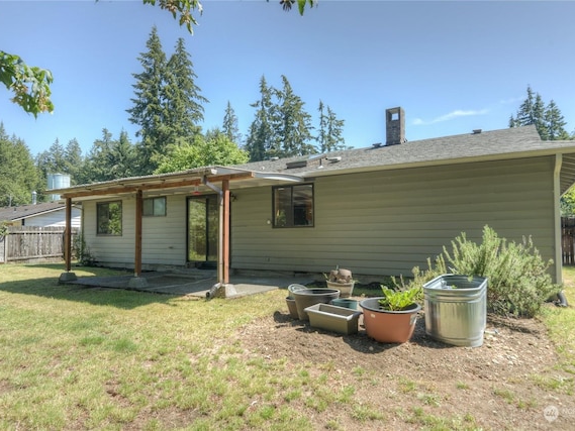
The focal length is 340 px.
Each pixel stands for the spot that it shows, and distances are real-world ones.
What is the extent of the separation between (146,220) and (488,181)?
10.2 m

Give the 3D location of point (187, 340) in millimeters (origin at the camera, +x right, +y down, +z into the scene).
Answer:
(-1191, 1493, 4044)

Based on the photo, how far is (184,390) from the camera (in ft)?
9.27

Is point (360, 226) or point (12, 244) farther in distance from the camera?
point (12, 244)

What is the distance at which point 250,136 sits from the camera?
119ft

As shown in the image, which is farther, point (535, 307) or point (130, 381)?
point (535, 307)

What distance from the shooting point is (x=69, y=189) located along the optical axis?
8611 millimetres

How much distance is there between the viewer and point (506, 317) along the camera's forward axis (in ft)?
15.6

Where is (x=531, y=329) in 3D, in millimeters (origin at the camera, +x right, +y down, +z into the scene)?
(3101, 1453, 4220)

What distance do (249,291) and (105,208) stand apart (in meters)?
8.76

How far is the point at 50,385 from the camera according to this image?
2968 mm

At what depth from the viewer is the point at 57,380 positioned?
3.07 m

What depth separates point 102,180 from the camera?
37.7 metres

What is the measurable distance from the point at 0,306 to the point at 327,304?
5.87 meters

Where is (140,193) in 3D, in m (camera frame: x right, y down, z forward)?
(-3.36, -0.51, 7.82)

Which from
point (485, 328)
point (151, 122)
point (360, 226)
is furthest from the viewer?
point (151, 122)

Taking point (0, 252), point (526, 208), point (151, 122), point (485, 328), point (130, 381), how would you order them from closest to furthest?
point (130, 381), point (485, 328), point (526, 208), point (0, 252), point (151, 122)

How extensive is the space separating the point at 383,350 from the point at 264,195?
252 inches

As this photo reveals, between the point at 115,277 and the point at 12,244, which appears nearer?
the point at 115,277

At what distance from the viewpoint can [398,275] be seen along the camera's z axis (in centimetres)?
745

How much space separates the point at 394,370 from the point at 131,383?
2349 millimetres

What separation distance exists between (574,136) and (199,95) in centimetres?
3995

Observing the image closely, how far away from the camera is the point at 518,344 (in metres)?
3.71
